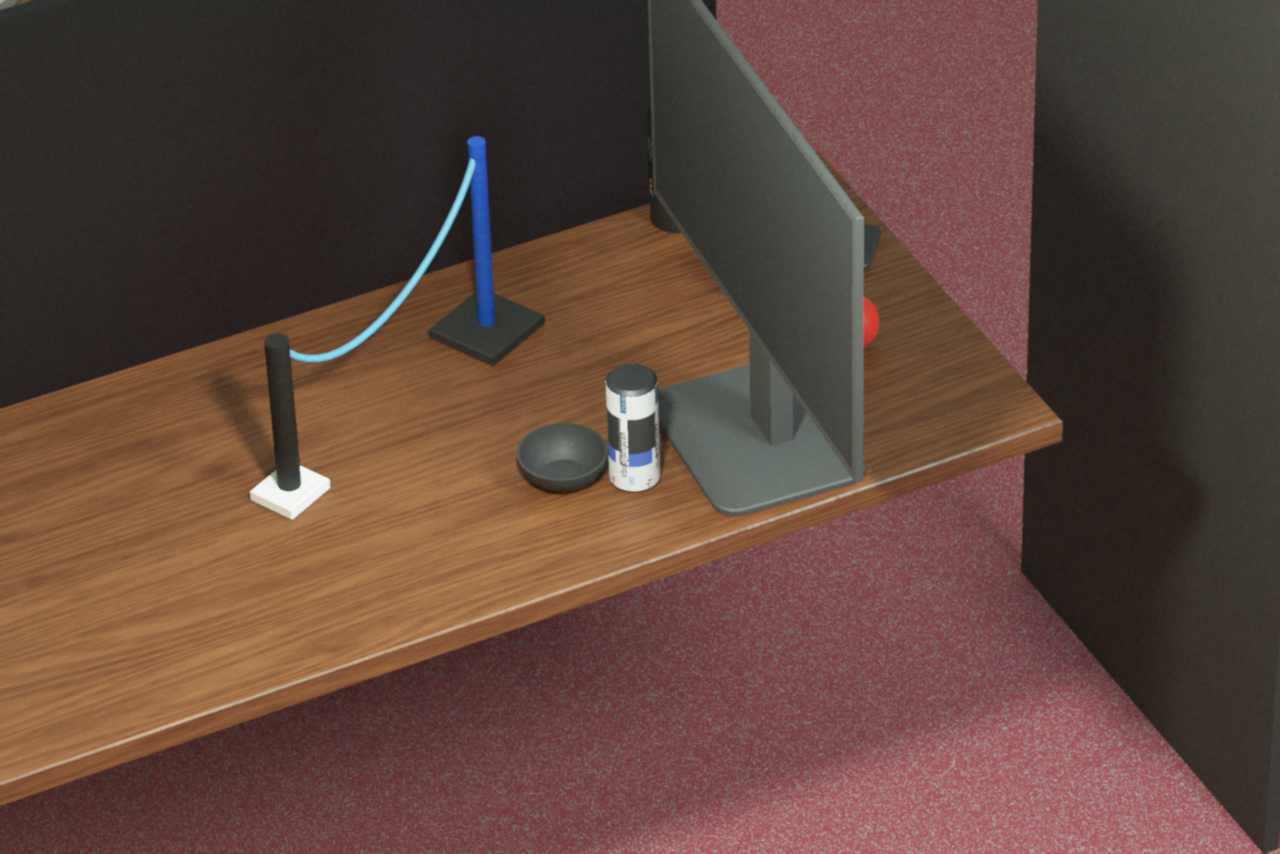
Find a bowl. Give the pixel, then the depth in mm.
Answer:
(562, 456), 5273 mm

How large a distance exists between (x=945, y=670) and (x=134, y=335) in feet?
3.580

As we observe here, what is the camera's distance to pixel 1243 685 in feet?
18.963

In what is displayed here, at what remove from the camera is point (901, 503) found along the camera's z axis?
6374mm

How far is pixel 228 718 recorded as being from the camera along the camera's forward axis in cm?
500.6

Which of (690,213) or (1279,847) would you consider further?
(1279,847)

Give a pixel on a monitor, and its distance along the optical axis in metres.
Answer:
(763, 269), 5.110 metres

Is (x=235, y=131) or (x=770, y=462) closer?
(x=770, y=462)

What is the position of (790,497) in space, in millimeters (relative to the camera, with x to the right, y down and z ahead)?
(155, 73, 5209)

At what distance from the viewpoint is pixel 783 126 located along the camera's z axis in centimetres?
493.7

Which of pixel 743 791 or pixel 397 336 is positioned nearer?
pixel 397 336

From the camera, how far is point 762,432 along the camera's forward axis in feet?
17.347

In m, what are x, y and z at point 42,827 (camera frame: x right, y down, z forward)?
(-0.703, 0.471, 5.956)

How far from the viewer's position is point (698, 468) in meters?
5.246

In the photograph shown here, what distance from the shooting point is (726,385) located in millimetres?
5351

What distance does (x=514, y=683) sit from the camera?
6.131m

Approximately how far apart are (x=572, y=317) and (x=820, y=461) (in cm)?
37.1

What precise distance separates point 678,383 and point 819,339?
0.382 meters

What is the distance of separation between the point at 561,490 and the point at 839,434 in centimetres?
34.6
